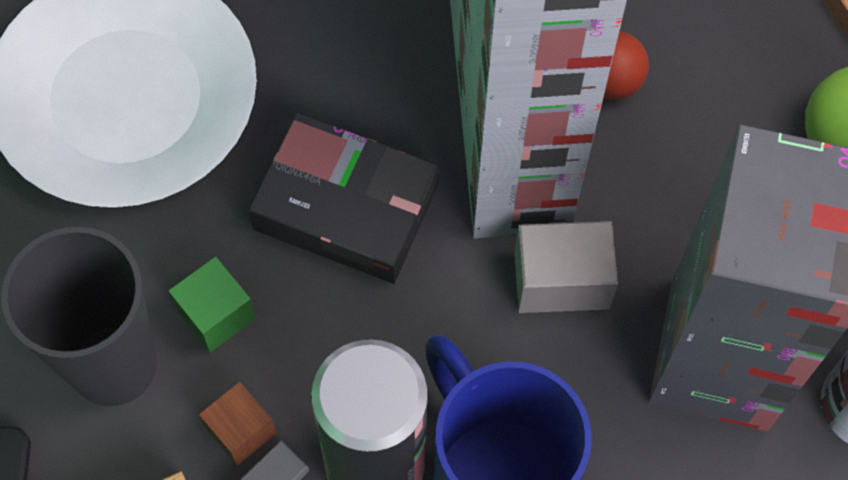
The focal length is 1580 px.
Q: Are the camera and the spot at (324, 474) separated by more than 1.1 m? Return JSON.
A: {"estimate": false}
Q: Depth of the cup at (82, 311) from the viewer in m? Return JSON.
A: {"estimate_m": 0.840}
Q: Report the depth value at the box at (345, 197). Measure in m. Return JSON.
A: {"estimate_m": 0.870}
